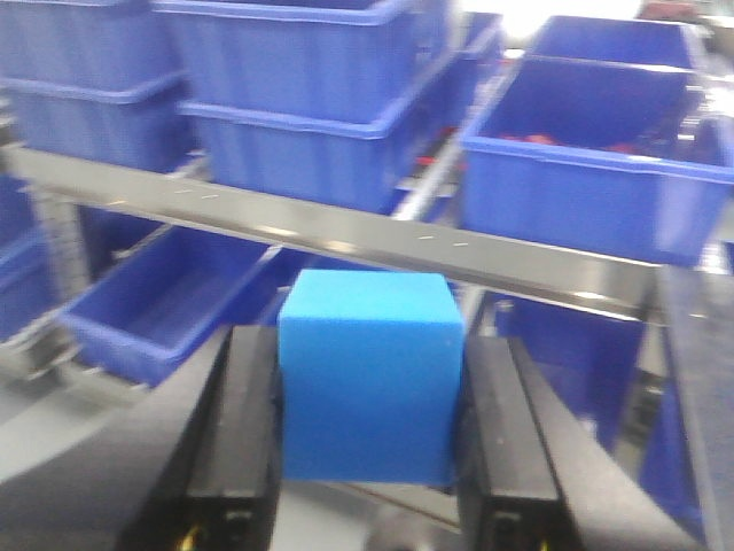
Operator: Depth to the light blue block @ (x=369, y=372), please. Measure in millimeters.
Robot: 103 mm
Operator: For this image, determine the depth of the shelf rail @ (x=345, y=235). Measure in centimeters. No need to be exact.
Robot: 97 cm
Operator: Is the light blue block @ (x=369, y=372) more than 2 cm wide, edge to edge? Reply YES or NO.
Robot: YES
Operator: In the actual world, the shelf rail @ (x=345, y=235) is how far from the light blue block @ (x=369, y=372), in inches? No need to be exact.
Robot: 34 in
